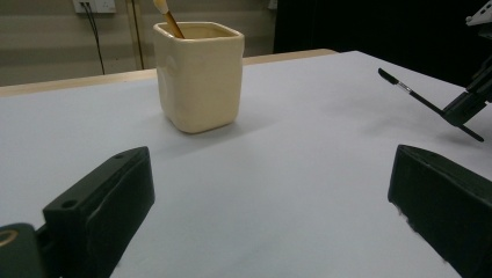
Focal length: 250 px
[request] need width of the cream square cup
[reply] 9.7cm
